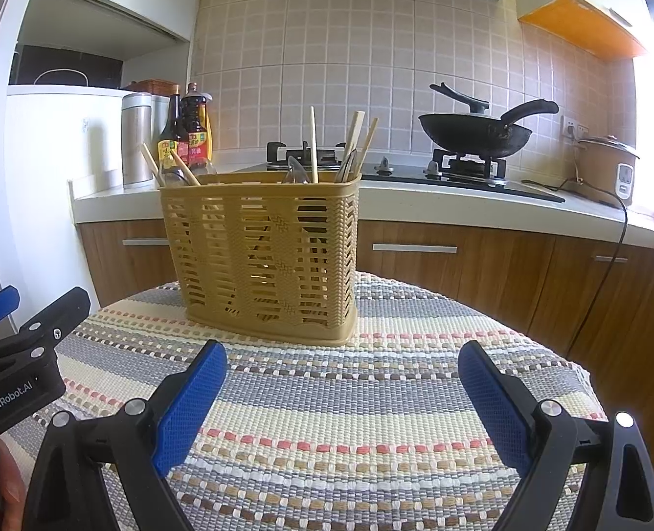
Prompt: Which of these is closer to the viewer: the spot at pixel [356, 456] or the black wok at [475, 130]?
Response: the spot at pixel [356, 456]

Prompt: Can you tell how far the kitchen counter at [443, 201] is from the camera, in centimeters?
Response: 43.7 cm

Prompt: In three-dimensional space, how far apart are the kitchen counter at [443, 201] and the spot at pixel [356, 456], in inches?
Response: 15.2 in

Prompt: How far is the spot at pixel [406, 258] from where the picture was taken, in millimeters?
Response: 489 mm

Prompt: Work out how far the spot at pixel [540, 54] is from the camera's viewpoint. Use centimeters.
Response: 74.2 cm

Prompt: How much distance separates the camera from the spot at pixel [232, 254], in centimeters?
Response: 25.2 cm

